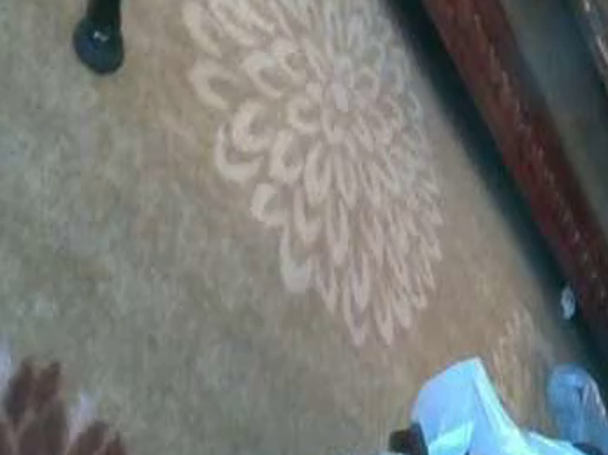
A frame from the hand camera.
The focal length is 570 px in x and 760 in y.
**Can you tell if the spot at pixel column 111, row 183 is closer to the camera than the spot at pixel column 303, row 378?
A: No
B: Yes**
B

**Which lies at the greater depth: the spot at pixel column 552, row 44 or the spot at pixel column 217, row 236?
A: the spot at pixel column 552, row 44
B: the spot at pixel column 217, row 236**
A

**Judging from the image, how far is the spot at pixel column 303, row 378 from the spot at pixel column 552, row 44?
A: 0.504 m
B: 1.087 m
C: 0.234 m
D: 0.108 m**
A

